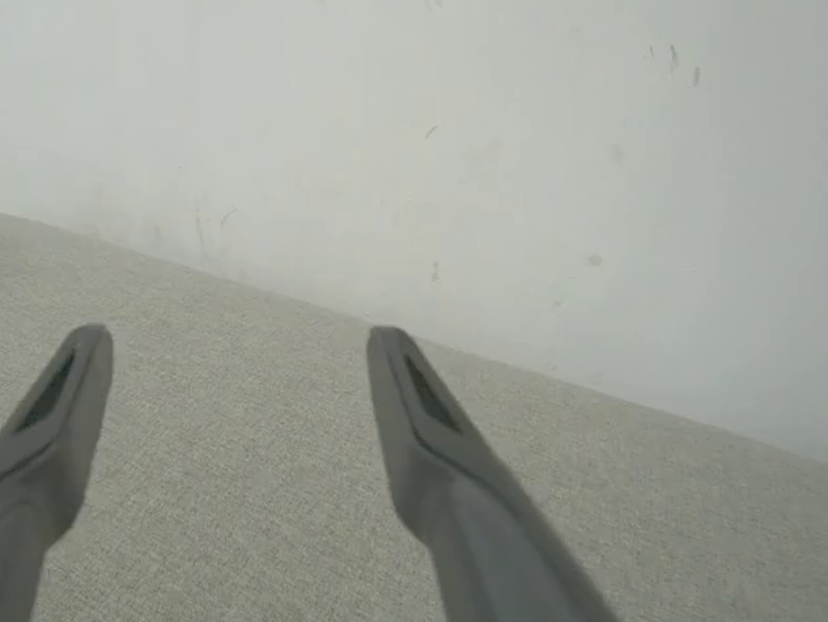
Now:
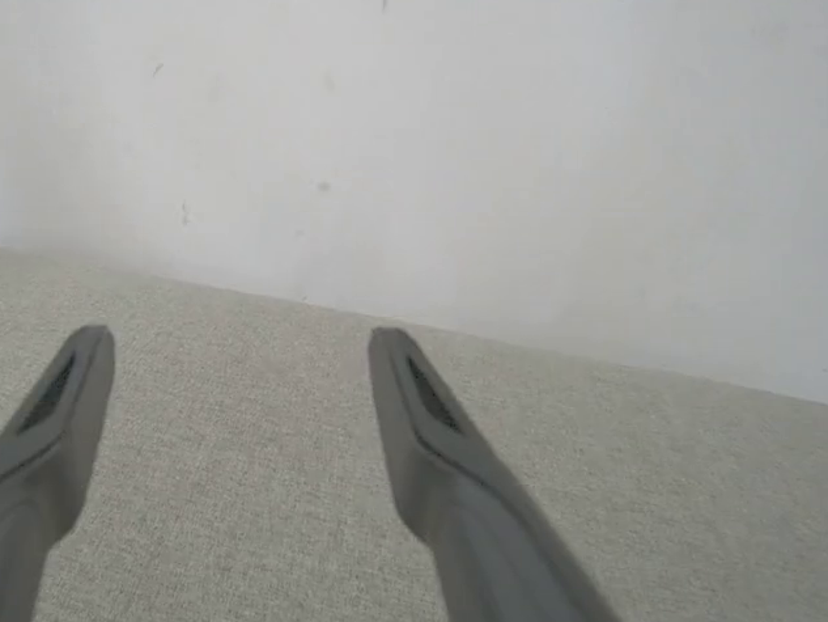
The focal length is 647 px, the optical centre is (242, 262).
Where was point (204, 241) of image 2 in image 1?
[453, 301]
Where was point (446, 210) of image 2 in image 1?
[739, 300]
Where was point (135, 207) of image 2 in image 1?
[385, 260]
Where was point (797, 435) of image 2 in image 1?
out of view
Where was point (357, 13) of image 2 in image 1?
[661, 90]
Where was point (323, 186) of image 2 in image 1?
[595, 261]
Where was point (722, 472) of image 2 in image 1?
out of view
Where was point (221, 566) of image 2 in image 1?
out of view
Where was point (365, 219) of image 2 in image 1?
[639, 299]
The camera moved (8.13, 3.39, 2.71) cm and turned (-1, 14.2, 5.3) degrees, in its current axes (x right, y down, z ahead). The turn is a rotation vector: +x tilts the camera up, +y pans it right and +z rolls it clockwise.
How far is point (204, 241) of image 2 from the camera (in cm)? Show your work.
Match in image 1: (453, 301)
Lens distortion: small
Corrected for the turn = (453, 301) rotated by (1, -14.2, -5.3) degrees = (288, 277)
Disparity in x = 288 - 204 = 84 px
Pixels from centre = 288 - 242 = 46 px
Depth = (focal length · move right - pixels from centre · move ahead) / disparity = (647 · 8.13 - 46 · 2.71) / 84 = (5260.11 - 124.66) / 84 = 5135.45 / 84 = 61.1 cm
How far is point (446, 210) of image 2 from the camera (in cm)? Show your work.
Match in image 1: (739, 300)
Lens distortion: too large to triangulate
Depth ≈ 53.7 cm
